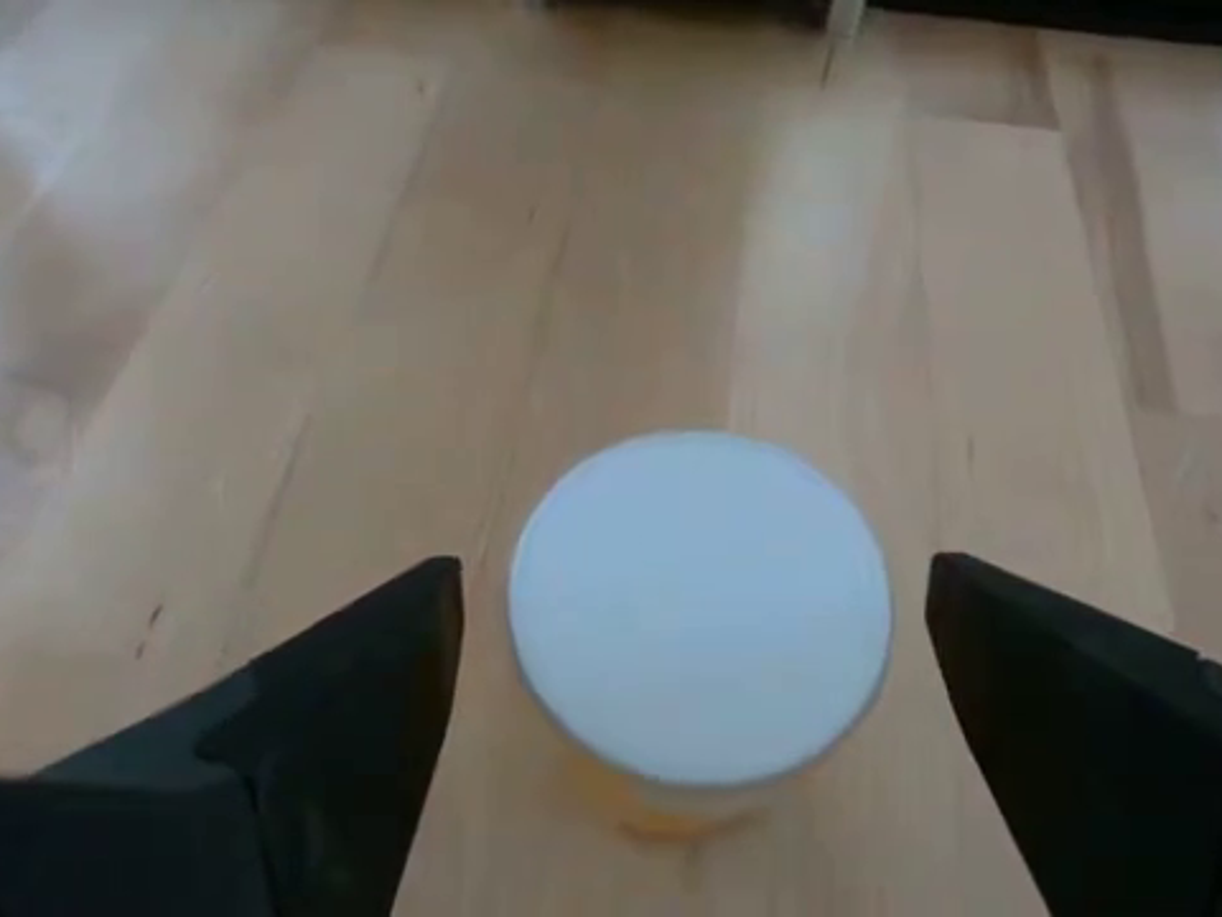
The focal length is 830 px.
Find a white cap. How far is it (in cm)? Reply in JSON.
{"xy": [698, 576], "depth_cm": 9.8}
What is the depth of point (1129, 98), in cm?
25.1
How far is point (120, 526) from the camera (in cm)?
16.7
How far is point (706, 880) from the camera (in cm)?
13.6
